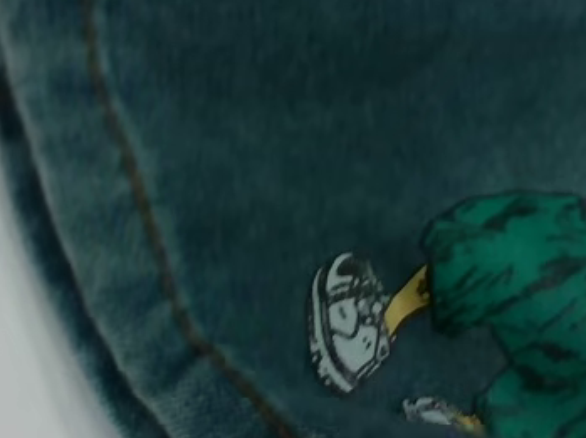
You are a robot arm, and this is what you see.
farther item, the surface at [17, 299] vs the surface at [494, 279] - The surface at [494, 279]
depth at the surface at [395, 89] - 21 centimeters
lens-to-surface at [487, 103] distance - 22 centimeters
